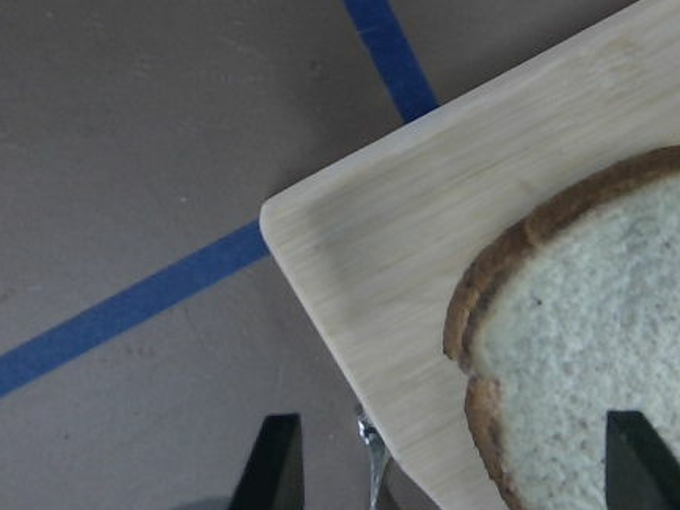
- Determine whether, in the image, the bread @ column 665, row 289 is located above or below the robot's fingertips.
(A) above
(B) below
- A
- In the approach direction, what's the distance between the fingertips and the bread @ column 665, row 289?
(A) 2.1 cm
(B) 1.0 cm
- A
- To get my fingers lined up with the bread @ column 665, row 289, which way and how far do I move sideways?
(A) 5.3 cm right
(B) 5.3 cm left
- A
